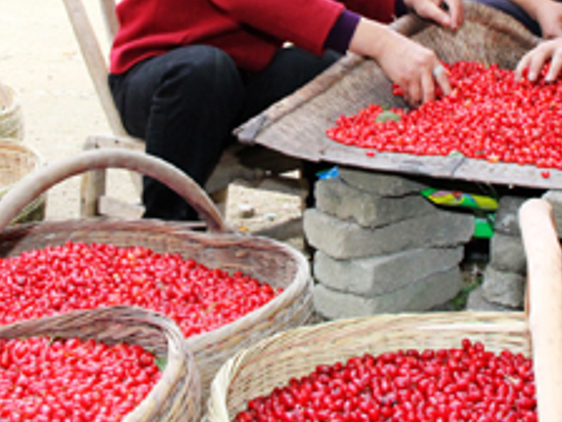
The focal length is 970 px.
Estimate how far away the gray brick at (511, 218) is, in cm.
247.3
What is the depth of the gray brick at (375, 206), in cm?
262.5
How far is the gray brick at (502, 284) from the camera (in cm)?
251.0
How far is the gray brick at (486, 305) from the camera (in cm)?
258.2
